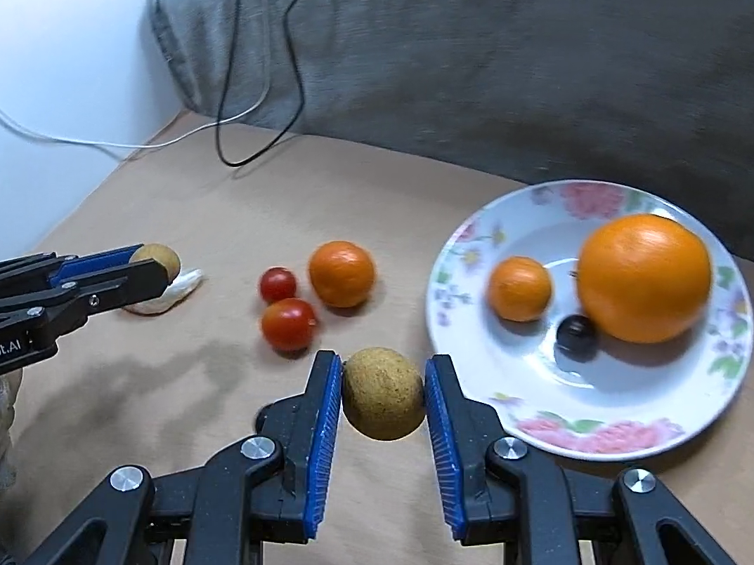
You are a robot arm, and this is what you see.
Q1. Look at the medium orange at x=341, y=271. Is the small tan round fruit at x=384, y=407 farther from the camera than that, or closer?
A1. Closer

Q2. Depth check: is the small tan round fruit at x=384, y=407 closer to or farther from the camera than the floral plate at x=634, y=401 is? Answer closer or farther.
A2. Closer

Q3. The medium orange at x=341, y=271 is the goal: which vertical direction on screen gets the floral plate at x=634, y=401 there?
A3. Up

